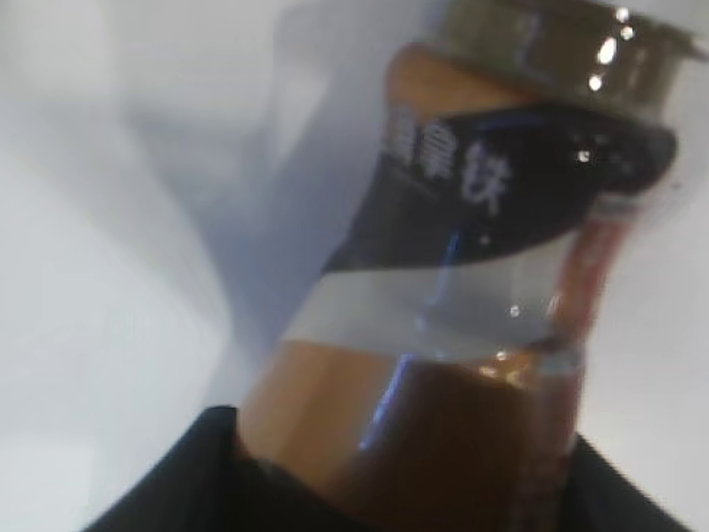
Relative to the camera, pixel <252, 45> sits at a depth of 4 in.
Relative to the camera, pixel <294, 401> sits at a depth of 4 in.
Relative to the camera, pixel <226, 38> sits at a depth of 4 in.
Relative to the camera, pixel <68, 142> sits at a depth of 5 in.
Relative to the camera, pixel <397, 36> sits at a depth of 4 in.
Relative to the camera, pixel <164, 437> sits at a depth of 6 in.
